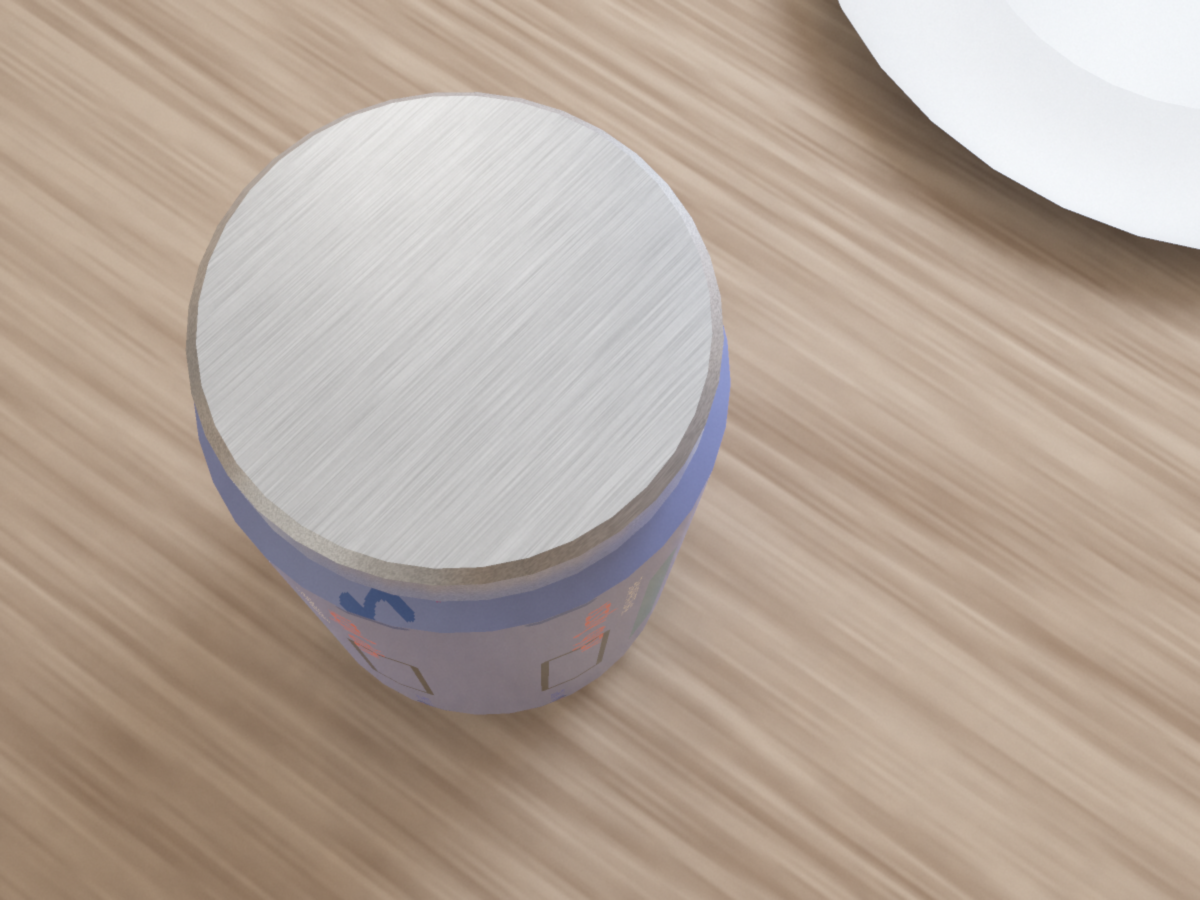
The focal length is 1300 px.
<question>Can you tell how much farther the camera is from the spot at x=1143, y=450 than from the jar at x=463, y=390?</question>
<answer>143 millimetres</answer>
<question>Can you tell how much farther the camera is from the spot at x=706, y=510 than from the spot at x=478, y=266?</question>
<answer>127 millimetres</answer>
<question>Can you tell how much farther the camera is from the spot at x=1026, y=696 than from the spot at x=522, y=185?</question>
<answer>111 millimetres</answer>
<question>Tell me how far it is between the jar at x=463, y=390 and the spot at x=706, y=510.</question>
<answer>143 millimetres</answer>
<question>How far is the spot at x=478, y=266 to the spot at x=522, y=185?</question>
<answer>15 millimetres</answer>
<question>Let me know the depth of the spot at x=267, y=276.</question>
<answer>193 millimetres</answer>
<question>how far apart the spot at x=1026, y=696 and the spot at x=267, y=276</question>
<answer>210 millimetres</answer>
